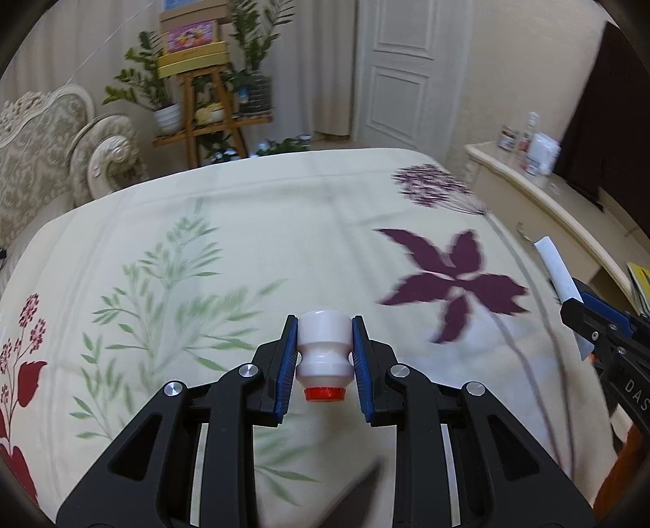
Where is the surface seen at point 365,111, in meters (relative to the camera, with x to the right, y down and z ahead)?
(0.314, -1.213, 1.738)

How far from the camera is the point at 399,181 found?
11.15 inches

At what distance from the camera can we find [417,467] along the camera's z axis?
0.129ft

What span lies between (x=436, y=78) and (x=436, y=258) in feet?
5.108

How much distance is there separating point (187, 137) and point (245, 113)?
0.285 meters

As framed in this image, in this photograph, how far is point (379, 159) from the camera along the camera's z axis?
0.327 m

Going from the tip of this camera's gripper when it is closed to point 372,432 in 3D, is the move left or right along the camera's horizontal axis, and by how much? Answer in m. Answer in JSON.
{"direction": "right", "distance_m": 0.025}

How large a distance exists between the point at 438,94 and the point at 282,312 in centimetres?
163.4

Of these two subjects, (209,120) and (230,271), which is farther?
(209,120)

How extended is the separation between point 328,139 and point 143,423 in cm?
223.5

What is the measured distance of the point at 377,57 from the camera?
1.351 m

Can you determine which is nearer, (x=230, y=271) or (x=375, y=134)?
(x=230, y=271)

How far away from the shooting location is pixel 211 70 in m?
0.707

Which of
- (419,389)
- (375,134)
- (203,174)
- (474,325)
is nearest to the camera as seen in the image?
(419,389)

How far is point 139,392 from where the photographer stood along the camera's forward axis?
11.3 centimetres

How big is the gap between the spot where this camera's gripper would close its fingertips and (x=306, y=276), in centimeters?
6.2

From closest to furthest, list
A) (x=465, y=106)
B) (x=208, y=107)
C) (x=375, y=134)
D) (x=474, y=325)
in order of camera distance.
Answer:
(x=474, y=325), (x=208, y=107), (x=465, y=106), (x=375, y=134)

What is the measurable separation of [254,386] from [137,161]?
3.560ft

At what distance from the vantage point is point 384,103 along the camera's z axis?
155.6cm

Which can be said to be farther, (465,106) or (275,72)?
(275,72)

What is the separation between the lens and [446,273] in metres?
0.189

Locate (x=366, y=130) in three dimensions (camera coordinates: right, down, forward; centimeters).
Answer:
(33.0, -107.9, 183.6)

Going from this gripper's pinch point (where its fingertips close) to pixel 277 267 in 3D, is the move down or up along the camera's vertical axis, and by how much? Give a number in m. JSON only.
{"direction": "up", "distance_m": 0.031}

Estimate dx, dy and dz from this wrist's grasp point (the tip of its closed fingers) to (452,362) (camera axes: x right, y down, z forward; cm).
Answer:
(8.2, 3.0, 0.8)

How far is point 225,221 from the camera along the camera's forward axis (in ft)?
0.748

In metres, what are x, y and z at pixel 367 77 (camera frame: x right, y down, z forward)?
(0.312, -1.418, 1.527)

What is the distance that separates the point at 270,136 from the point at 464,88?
54.26 inches
